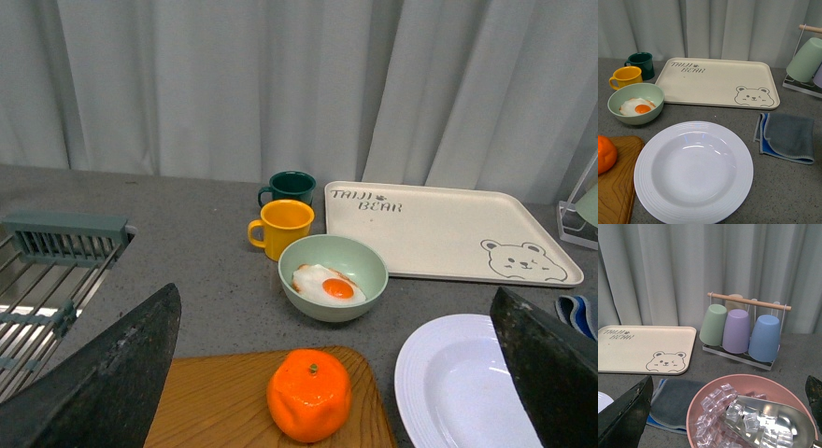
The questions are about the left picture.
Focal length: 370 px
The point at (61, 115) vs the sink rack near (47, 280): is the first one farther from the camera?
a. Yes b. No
a.
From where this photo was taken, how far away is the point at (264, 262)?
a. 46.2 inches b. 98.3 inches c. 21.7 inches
c.
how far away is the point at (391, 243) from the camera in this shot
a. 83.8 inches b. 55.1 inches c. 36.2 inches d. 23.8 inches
d.
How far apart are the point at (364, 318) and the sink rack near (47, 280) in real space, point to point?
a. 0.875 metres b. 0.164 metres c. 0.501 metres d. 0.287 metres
c.
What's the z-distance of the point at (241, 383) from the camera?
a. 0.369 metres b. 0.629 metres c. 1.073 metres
a.
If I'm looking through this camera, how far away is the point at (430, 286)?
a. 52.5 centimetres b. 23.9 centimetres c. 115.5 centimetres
a.
